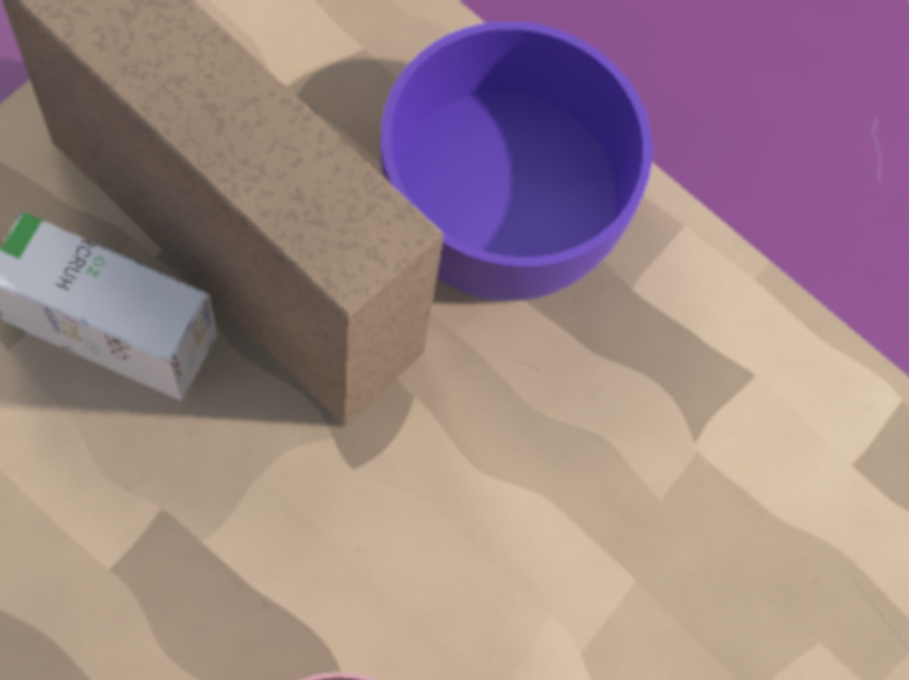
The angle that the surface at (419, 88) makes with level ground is 87°.
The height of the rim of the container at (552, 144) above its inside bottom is 1.2 in.
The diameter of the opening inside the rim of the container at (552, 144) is 2.8 in.
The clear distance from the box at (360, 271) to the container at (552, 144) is 0.6 in.
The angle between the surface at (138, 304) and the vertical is 90°.
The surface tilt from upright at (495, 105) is 90°.
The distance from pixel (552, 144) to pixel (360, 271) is 4.9 in.
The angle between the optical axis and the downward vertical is 21°.
